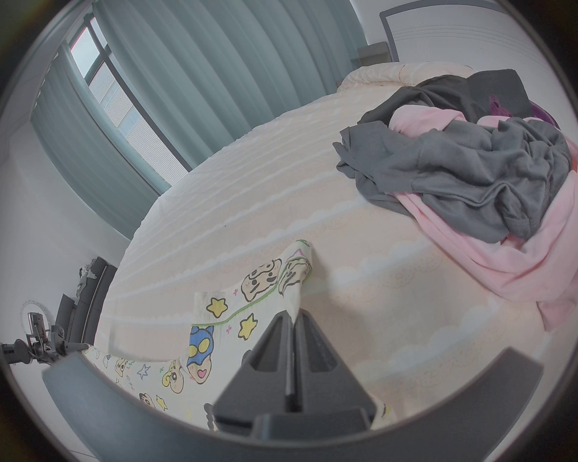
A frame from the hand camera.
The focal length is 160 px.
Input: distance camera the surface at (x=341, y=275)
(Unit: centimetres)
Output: 12.9 cm
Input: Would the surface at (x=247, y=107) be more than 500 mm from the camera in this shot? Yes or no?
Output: yes
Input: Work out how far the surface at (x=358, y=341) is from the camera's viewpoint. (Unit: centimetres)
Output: 9.2 cm
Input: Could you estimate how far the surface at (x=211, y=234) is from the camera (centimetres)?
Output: 26.5 cm
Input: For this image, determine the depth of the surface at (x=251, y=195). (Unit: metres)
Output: 0.284 m
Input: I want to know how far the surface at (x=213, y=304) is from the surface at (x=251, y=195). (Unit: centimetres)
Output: 20.1 cm
